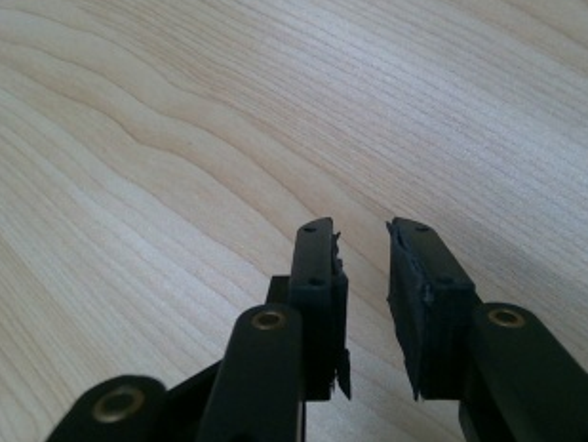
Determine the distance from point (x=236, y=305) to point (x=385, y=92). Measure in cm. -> 9.2 centimeters or so.
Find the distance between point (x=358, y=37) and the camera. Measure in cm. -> It's about 15.4 centimeters away.
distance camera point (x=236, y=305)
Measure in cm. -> Around 14.7 centimeters.
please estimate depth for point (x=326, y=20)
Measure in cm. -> Maybe 15.9 centimeters.
